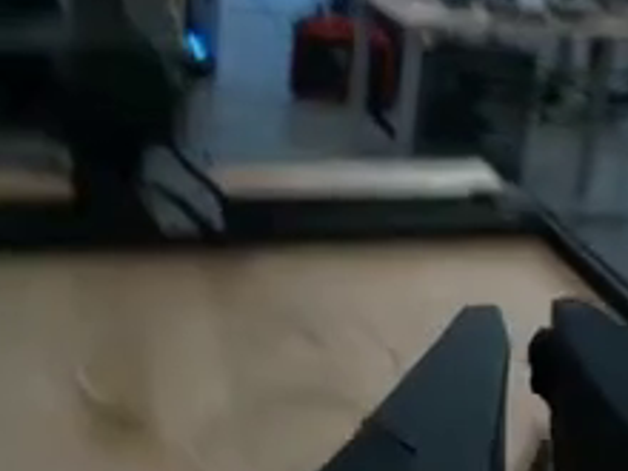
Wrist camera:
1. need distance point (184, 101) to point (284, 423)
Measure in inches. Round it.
About 10in, straight-line.
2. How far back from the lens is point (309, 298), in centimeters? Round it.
68cm.
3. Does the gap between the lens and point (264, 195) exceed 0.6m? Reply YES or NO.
YES
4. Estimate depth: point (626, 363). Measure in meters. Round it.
Maybe 0.08m.
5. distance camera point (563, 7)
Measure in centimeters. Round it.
Roughly 308cm from the viewpoint.
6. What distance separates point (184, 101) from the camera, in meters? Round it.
Approximately 0.69m.
